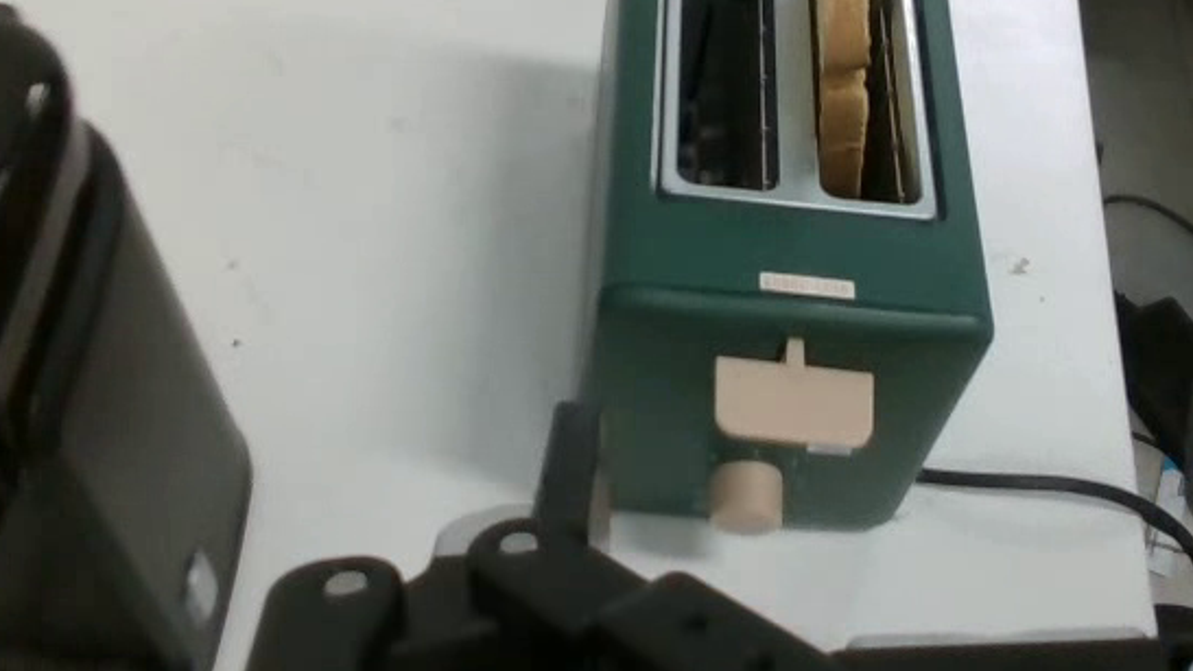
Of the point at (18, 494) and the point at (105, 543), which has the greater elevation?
point at (18, 494)
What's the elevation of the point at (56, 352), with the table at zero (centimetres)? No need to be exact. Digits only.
19
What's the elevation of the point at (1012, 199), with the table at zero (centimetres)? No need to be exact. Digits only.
0
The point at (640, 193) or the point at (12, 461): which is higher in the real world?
point at (12, 461)
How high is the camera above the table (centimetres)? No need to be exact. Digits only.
49
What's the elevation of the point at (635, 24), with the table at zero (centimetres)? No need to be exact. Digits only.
15
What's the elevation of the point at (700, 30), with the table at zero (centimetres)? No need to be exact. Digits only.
11
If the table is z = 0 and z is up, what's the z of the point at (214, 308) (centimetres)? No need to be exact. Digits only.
0
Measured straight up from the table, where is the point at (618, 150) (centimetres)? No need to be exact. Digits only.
16
